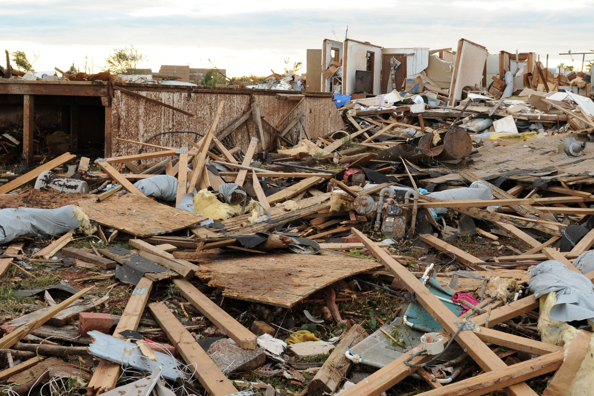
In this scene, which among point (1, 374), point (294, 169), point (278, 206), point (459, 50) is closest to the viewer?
point (1, 374)

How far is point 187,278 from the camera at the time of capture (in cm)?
633

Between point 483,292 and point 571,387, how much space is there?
1484mm

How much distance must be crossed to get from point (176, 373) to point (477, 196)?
6109 millimetres

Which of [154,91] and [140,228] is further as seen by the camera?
[154,91]

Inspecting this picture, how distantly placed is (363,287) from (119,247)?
2.94 meters

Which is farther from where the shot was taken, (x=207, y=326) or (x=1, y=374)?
(x=207, y=326)

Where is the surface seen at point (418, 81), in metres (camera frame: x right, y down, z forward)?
(4.53, -4.36, 23.40)

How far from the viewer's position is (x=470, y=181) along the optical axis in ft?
34.9

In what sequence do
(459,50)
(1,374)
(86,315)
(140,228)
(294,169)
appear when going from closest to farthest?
(1,374) → (86,315) → (140,228) → (294,169) → (459,50)

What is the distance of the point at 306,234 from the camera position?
8.39m

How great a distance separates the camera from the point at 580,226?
765 cm

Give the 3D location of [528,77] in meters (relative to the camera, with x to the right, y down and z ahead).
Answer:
(9.27, -4.81, 24.96)

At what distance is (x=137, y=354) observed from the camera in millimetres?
4615

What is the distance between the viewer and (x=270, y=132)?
1527cm

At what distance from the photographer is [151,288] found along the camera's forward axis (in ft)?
20.2

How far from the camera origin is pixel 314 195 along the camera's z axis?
9.73 metres

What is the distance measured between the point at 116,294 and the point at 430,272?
3035mm

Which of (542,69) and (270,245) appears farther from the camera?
(542,69)

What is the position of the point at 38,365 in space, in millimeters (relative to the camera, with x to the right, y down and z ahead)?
(-1827, 1174, 4692)

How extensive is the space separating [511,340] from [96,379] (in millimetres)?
2930

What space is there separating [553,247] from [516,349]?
3.37 meters

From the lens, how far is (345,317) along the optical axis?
19.6 ft
